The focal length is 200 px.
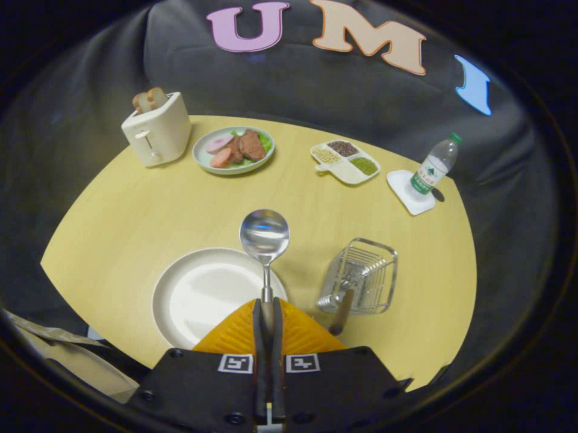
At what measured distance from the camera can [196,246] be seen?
0.318 meters

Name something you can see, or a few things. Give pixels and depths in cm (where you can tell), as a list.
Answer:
- round cream plate (194, 294): 26.0 cm
- brown-handled utensil (342, 311)
- wire cutlery holder (362, 276)
- shiny metal spoon (264, 236): 16.0 cm
- clear water bottle (435, 163)

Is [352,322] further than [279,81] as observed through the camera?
No

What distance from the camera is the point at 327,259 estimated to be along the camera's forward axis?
0.328m

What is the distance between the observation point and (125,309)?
220 millimetres

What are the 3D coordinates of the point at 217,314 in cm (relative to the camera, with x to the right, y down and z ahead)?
(-10.5, 17.0, 24.8)

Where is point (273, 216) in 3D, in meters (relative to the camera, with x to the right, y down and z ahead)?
(-0.014, 0.000, 0.169)

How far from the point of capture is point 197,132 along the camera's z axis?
0.551 metres

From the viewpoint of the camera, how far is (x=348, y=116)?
0.576 meters

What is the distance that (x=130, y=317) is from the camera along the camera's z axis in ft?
0.700

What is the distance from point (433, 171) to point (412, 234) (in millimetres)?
169

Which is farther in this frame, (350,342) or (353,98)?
(353,98)

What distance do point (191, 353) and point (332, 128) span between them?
29.86 inches

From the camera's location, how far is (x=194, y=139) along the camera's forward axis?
20.58 inches

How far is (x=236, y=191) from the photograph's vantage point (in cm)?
40.2

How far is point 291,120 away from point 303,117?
53 mm

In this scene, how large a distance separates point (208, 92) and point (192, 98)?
0.302 ft

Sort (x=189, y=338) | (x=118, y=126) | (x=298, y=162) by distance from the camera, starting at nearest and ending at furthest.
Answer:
(x=189, y=338) → (x=298, y=162) → (x=118, y=126)
